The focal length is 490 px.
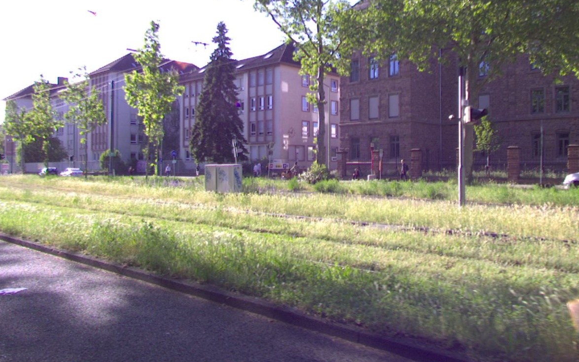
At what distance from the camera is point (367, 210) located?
1326cm

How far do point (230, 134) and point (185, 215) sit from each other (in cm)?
4635

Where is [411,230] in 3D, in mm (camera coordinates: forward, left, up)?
(9845, -2454, -976)

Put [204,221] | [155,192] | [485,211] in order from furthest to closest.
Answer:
[155,192] → [204,221] → [485,211]

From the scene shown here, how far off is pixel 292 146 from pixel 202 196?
151ft

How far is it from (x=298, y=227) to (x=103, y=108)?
98.1 feet

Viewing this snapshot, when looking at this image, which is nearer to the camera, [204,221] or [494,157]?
[204,221]

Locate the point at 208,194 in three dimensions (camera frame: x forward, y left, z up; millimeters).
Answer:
(18578, 2995, -472)

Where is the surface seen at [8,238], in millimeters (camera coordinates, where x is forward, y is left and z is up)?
(10098, 5454, -1083)

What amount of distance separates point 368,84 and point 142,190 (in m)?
29.7

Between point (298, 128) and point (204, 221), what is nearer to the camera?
point (204, 221)

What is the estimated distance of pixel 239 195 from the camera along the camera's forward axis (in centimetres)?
1716

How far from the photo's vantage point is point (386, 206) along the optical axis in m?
12.8

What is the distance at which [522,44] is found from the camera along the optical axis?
20.6 meters

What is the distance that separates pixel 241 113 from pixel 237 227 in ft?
202

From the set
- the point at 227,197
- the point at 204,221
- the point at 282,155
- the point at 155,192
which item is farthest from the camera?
the point at 282,155

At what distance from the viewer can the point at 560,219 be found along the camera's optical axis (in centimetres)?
968

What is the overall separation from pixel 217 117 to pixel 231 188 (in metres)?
40.5

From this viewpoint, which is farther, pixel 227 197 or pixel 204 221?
pixel 227 197

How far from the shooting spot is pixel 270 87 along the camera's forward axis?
210ft

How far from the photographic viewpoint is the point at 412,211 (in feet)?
39.5

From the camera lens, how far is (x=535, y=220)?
394 inches

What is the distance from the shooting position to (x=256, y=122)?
2592 inches
